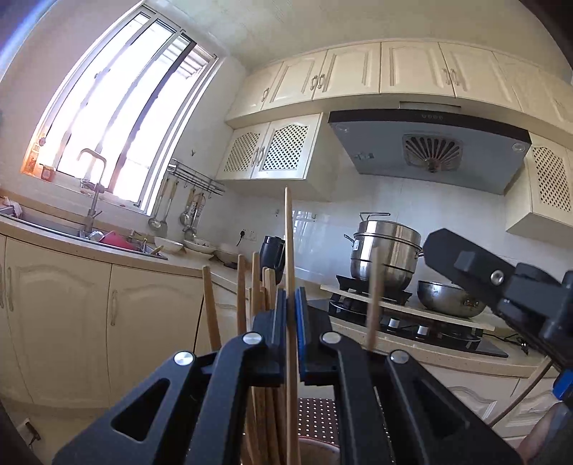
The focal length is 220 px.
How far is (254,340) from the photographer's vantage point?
0.073 meters

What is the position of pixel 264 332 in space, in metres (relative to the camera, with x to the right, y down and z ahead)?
(-0.009, 0.037, 0.083)

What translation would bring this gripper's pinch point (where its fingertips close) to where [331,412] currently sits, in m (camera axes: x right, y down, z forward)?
(0.071, 0.247, 0.139)

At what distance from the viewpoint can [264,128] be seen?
1.292 metres

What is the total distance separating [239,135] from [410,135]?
3.737ft

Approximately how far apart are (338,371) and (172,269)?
2.649ft

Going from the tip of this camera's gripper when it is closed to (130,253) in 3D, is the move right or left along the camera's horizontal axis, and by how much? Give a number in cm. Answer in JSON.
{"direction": "left", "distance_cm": 56.1}

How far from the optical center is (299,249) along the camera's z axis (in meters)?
1.348

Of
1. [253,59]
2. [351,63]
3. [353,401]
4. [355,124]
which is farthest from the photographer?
[253,59]

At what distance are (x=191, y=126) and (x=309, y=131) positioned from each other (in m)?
0.773

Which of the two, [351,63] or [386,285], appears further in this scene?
[351,63]

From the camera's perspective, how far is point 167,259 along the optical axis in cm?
79.1

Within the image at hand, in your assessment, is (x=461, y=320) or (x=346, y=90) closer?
(x=461, y=320)

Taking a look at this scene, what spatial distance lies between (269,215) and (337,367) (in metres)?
1.473

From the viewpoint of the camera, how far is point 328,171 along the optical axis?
1.198 metres

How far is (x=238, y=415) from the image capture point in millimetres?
42

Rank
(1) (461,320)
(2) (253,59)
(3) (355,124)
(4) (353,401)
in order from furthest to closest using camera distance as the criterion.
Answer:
(2) (253,59), (3) (355,124), (1) (461,320), (4) (353,401)

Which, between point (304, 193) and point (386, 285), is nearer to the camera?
point (386, 285)

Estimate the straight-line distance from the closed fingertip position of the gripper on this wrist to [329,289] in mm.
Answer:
638

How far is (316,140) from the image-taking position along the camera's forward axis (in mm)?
1053

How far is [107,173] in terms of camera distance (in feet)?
2.957

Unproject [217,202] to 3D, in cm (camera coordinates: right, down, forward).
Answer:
(-49.9, -25.8, 148.8)

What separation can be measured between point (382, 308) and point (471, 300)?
31.1 centimetres

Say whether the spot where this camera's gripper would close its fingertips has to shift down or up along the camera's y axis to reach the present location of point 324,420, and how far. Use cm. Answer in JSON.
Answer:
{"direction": "down", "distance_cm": 24.1}

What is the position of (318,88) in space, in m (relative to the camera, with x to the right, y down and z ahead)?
(0.167, -0.810, 0.975)

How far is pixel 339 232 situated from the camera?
1228 millimetres

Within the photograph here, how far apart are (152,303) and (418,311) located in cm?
90.3
